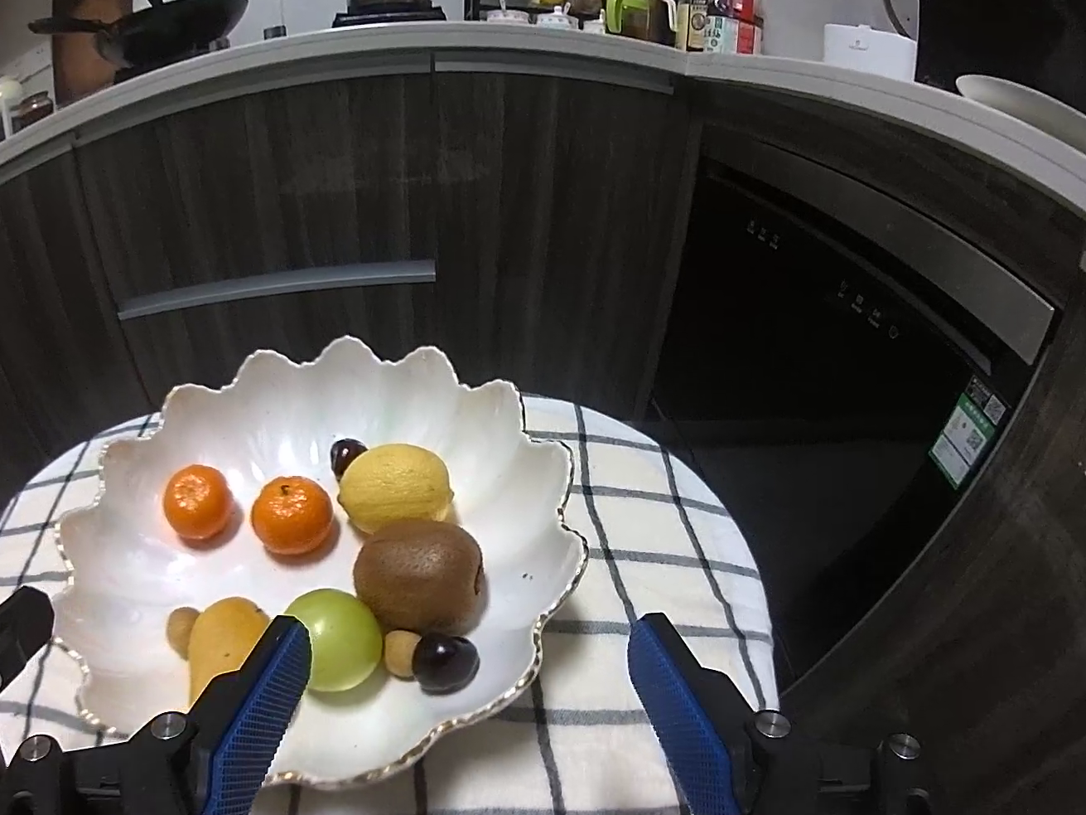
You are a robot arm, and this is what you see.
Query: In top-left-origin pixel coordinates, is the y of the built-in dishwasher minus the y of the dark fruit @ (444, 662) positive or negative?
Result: negative
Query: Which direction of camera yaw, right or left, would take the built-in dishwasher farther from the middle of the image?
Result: left
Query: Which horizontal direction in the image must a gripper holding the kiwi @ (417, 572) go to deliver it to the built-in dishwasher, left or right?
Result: right
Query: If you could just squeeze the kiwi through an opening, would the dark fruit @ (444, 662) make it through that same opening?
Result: yes
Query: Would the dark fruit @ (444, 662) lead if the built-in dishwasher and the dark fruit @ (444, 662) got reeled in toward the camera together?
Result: yes
